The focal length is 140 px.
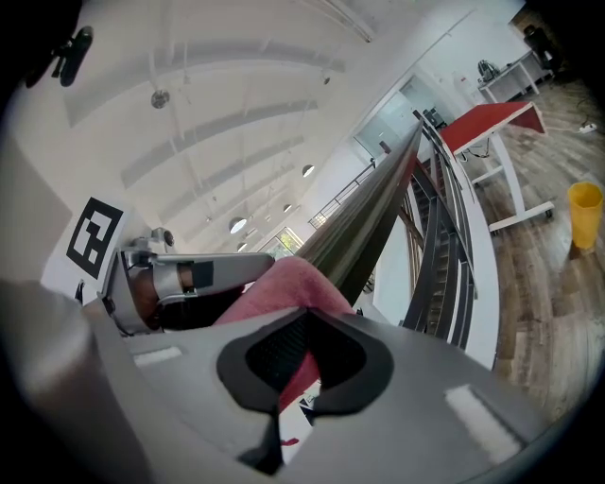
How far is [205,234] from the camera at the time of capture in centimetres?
398.1

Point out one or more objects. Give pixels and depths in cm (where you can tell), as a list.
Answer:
- handrail [369,216]
- cloth [285,288]: 10.8 cm

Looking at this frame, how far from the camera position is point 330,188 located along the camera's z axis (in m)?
5.384

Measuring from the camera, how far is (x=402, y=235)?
2.355 metres

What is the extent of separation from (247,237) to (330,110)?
5.353 meters

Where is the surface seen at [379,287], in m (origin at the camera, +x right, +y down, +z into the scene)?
(1.013, 0.684, 1.827)

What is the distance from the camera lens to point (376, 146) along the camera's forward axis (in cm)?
427.3

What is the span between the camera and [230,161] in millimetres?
2833

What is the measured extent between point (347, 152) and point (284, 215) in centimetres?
349.7

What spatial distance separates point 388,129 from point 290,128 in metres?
3.219

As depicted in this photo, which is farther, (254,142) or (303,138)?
(303,138)

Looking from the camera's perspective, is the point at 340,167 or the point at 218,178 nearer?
the point at 218,178

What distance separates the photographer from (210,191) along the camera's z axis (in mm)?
3010

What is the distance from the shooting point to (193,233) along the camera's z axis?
136.26 inches

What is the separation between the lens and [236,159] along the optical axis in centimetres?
294.1

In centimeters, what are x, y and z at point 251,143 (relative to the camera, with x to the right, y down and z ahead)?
(-132.2, -228.8, 289.0)

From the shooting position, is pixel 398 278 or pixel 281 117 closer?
pixel 398 278

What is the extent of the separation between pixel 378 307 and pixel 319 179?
195.38 inches
